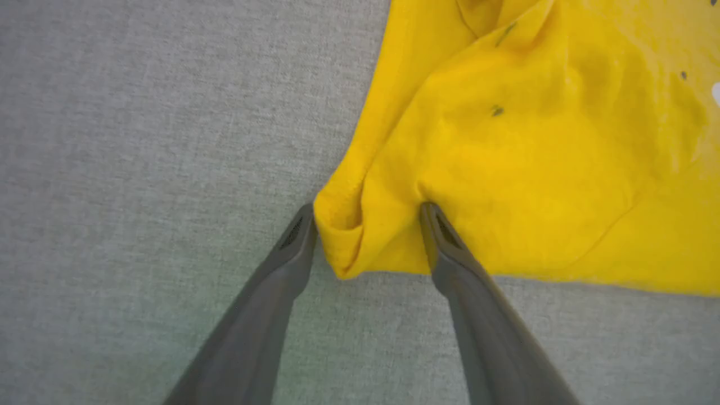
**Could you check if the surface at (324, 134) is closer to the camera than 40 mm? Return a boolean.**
False

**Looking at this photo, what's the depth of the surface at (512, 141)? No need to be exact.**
~108 mm.

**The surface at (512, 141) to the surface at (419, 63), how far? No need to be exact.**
~50 mm.

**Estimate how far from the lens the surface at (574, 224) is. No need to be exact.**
~108 mm.

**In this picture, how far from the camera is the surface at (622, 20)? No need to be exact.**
~111 mm.

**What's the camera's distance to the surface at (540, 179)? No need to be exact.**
~108 mm.

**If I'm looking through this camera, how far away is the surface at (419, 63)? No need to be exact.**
~114 mm.

